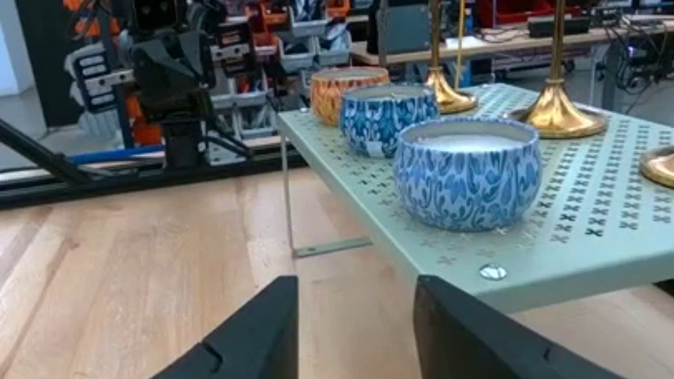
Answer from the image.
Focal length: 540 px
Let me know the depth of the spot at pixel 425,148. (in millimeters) 219 millimetres, roughly.
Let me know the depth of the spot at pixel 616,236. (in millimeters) 220 millimetres, roughly.
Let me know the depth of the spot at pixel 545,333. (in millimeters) 404 millimetres, roughly.
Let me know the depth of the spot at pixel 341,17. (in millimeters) 2357 millimetres, roughly.
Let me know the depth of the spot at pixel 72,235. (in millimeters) 589 millimetres, roughly.
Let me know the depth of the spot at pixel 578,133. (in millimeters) 345 millimetres, roughly.
